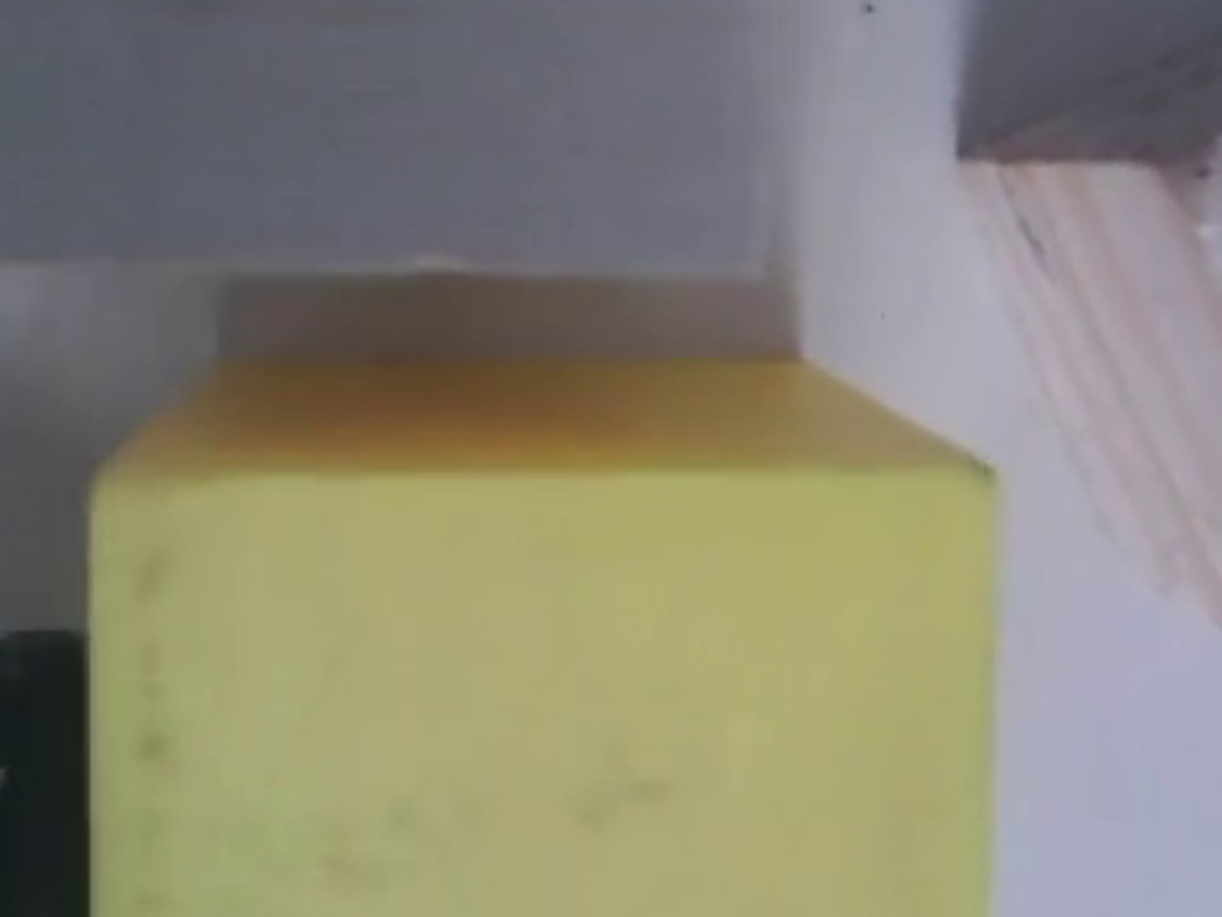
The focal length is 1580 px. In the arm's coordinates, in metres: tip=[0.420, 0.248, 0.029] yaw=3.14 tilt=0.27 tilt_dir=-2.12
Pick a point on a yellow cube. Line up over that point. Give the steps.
Yellow cube: pixel (538, 764)
Going straight down, the gripper lands at: (743, 740)
Gap right in the picture ≈ -0.016 m
Gap up in the picture ≈ 0.004 m
Picture right, in the arm's axes = (cos(yaw), sin(yaw)) = (cos(3.14), sin(3.14)) = (-1.000, 0.002)
Picture up, in the arm's axes = (-sin(yaw), cos(yaw)) = (-0.002, -1.000)
Move = gap right * picture right + gap up * picture up = -0.016 * (-1.000, 0.002) + 0.004 * (-0.002, -1.000) = (0.016, -0.004) m
Target = tip + move = (0.420, 0.248) + (0.016, -0.004) = (0.436, 0.244) m
Distance to move = sqrt(0.016^2 + (-0.004)^2) = 0.016 m
Already lined up (within 0.02 m)? 0.016 < 0.02, so yes
